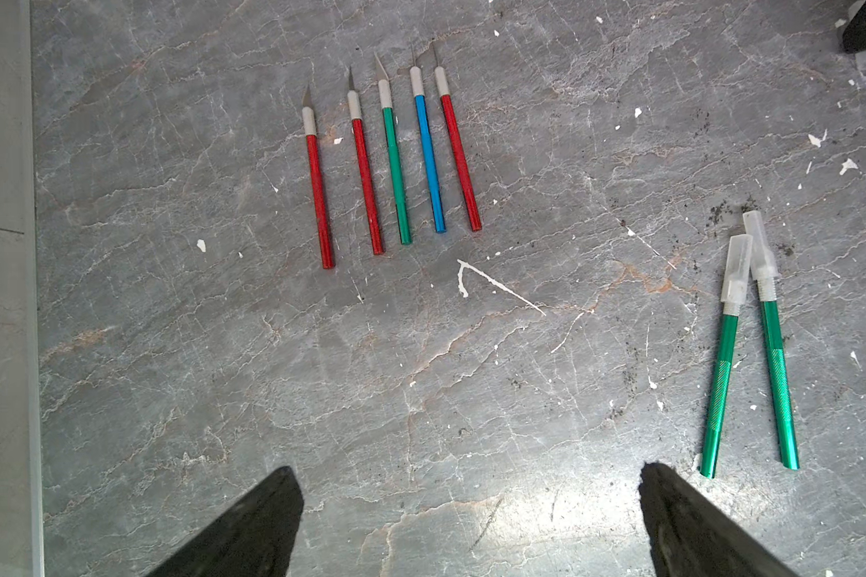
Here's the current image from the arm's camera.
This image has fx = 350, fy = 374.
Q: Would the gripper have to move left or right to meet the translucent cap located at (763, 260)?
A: right
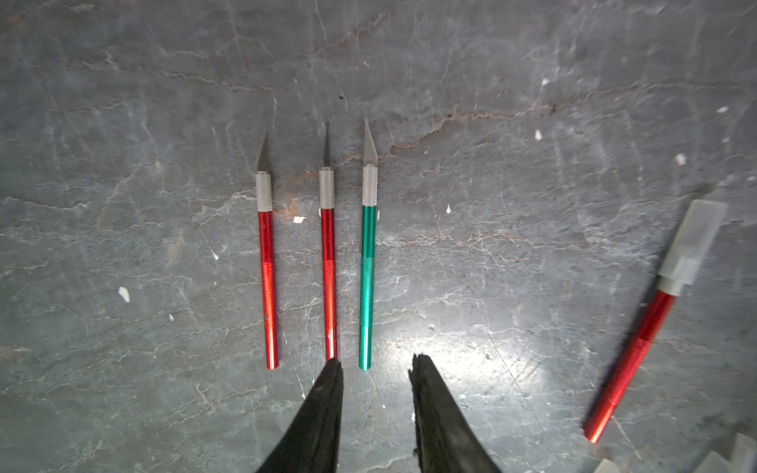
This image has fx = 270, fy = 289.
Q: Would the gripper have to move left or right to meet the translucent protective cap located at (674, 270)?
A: right
